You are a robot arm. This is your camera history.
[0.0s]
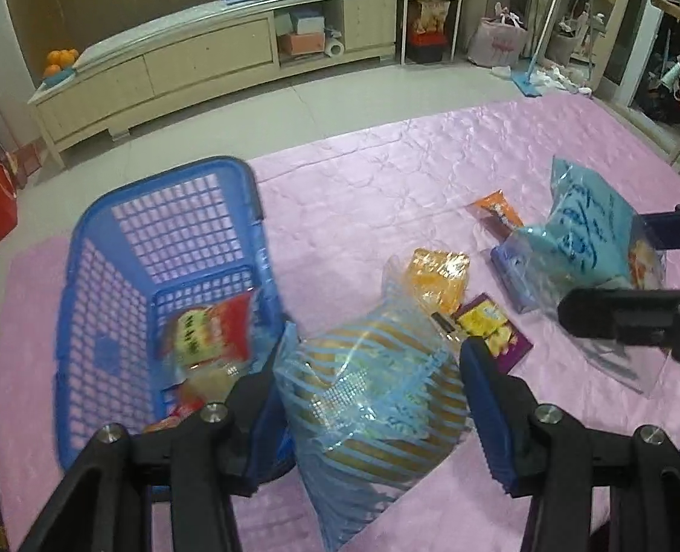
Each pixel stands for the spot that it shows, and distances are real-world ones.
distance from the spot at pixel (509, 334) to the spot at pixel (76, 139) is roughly one hundred seventy-one centimetres
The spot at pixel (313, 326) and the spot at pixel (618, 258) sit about twenty-eight centimetres from each other.
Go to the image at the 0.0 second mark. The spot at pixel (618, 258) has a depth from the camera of ten centimetres.
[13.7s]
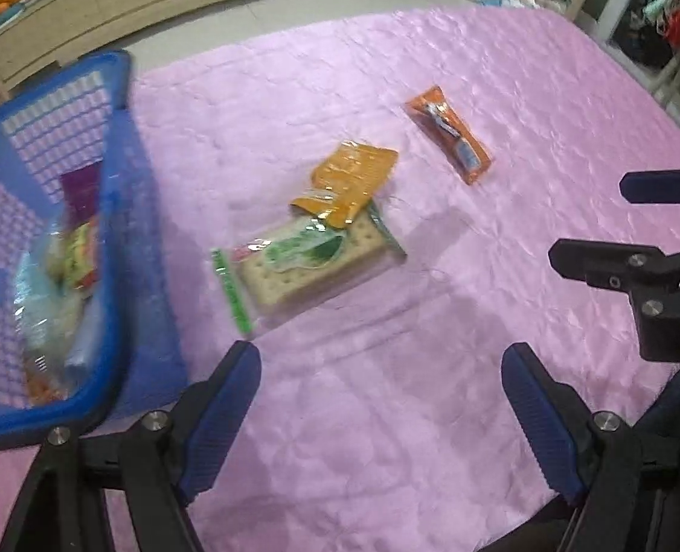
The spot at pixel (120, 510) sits nineteen centimetres from the camera.
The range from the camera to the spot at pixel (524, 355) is ten centimetres.
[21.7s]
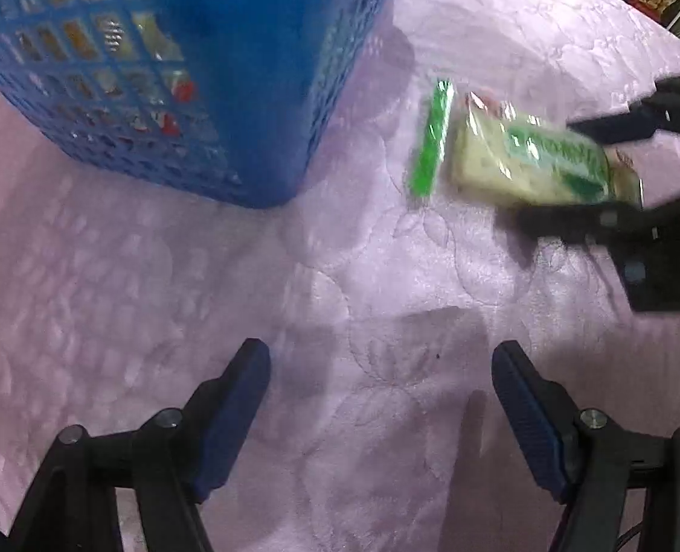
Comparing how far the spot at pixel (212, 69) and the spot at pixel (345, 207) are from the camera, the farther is the spot at pixel (345, 207).
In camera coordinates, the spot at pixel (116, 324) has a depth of twelve centimetres.
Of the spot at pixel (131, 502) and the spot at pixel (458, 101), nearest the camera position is the spot at pixel (131, 502).
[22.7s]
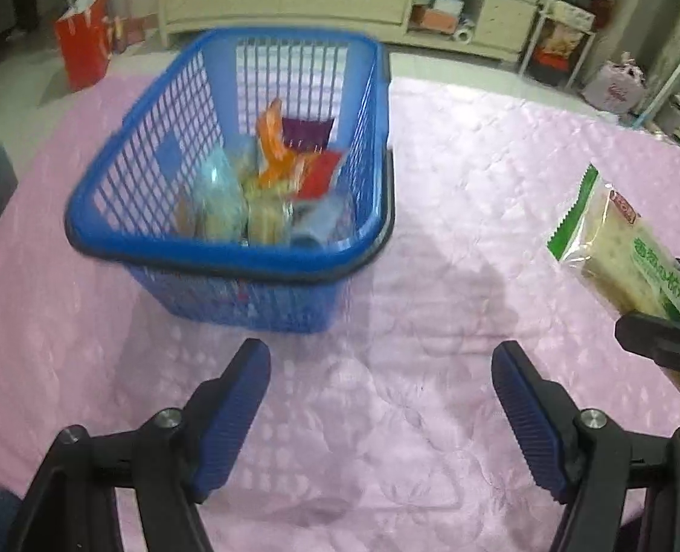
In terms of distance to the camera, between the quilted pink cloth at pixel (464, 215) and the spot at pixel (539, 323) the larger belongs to the quilted pink cloth at pixel (464, 215).
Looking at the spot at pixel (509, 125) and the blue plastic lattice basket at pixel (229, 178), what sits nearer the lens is the blue plastic lattice basket at pixel (229, 178).
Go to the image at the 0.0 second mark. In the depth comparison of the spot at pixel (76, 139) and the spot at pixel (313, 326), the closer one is the spot at pixel (313, 326).
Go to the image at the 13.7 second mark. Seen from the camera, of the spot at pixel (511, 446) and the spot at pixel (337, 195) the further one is the spot at pixel (337, 195).
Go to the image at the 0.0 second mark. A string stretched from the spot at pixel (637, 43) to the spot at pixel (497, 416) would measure two hundred nine centimetres.
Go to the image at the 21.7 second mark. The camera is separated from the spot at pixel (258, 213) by fourteen centimetres.
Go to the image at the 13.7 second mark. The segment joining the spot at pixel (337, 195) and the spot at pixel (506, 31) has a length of forty-one centimetres.
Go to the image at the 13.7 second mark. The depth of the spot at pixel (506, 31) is forty-two centimetres.
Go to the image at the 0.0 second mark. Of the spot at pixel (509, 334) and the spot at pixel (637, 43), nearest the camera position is the spot at pixel (509, 334).
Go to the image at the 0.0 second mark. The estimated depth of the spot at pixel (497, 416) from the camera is eight centimetres.
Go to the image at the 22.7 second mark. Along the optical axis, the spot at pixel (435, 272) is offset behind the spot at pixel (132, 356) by six centimetres.
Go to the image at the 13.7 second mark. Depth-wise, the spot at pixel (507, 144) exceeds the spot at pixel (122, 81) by thirteen centimetres.
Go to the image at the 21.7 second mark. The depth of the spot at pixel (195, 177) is twelve centimetres.
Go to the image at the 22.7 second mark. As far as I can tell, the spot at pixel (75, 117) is forty centimetres from the camera.
